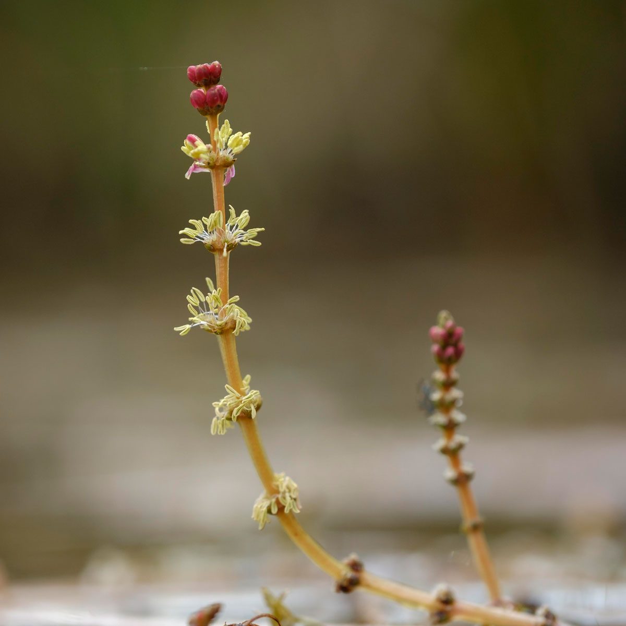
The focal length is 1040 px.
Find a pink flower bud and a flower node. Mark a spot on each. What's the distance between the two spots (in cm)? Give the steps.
Pink flower bud: pixel (209, 99), depth: about 12.1 cm
Flower node: pixel (220, 233), depth: about 12.4 cm
Gap in the image plane: about 1.5 cm
Depth gap = 12.4 - 12.1 = 0.3 cm
Distance = sqrt(gap in the image plane^2 + depth gap^2) = sqrt(1.5^2 + 0.3^2) = 1.5 cm
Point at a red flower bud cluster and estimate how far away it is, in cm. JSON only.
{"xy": [207, 88], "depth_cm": 12.1}
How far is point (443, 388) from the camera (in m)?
0.138
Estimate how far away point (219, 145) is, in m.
0.122
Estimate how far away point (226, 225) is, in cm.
12.5
